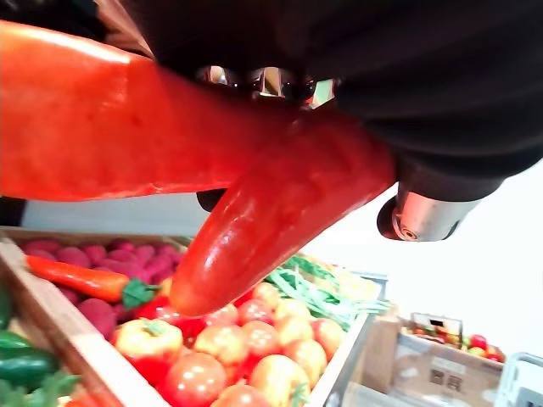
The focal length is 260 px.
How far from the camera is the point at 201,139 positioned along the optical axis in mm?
75

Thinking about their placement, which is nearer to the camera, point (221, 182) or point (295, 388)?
point (221, 182)

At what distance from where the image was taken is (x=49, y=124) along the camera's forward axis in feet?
0.187

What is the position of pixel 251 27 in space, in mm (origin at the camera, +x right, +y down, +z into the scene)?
(-6, -43, 60)

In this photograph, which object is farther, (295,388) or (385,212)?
(295,388)

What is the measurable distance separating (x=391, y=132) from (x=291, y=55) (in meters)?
0.030

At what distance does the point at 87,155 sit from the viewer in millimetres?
62

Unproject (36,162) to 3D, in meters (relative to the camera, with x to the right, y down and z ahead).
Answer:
(-0.055, -0.011, 0.058)

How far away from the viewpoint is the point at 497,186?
6.9cm

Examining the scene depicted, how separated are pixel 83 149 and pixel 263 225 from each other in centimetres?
4.9

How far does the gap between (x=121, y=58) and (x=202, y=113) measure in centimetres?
2.2

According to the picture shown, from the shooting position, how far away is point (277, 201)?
0.076 m

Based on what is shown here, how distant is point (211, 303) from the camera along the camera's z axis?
80 millimetres

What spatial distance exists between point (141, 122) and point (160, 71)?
0.015 m

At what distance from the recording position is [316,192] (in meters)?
0.079

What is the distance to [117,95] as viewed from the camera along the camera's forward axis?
64mm

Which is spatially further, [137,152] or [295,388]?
[295,388]

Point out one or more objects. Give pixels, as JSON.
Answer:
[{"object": "carrot", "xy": [81, 275]}]
